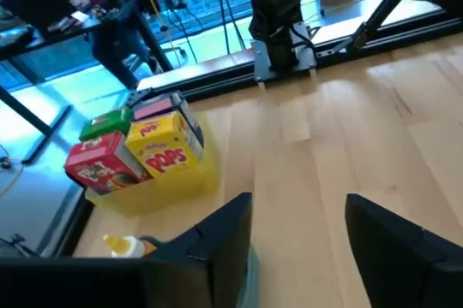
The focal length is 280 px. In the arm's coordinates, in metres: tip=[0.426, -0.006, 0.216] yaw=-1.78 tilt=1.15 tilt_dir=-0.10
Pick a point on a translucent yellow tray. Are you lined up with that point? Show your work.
Translucent yellow tray: pixel (183, 184)
Spot straight below the gripper: below the picture
Error right in the picture ≈ -0.191 m
Error up in the picture ≈ 0.192 m
Picture right, in the arm's axes = (cos(yaw), sin(yaw)) = (cos(-1.78), sin(-1.78)) = (-0.208, -0.978)
Picture up, in the arm's axes = (-sin(yaw), cos(yaw)) = (0.978, -0.208)
Move = error right × picture right + error up × picture up = -0.191 × (-0.208, -0.978) + 0.192 × (0.978, -0.208) = (0.228, 0.147) m
Target = tip + move = (0.426, -0.006) + (0.228, 0.147) = (0.654, 0.141) m
Length of the move = √(0.228² + 0.147²) = 0.271 m
Lined up (within 0.02 m)? 0.271 ≥ 0.02, so no
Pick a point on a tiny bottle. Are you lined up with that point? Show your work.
Tiny bottle: pixel (129, 247)
Spot straight below the gripper: below the picture
Error right in the picture ≈ -0.188 m
Error up in the picture ≈ 0.065 m
Picture right, in the arm's axes = (cos(yaw), sin(yaw)) = (cos(-1.78), sin(-1.78)) = (-0.208, -0.978)
Picture up, in the arm's axes = (-sin(yaw), cos(yaw)) = (0.978, -0.208)
Move = error right × picture right + error up × picture up = -0.188 × (-0.208, -0.978) + 0.065 × (0.978, -0.208) = (0.103, 0.170) m
Target = tip + move = (0.426, -0.006) + (0.103, 0.170) = (0.529, 0.164) m
Length of the move = √(0.103² + 0.170²) = 0.199 m
Lined up (within 0.02 m)? 0.199 ≥ 0.02, so no
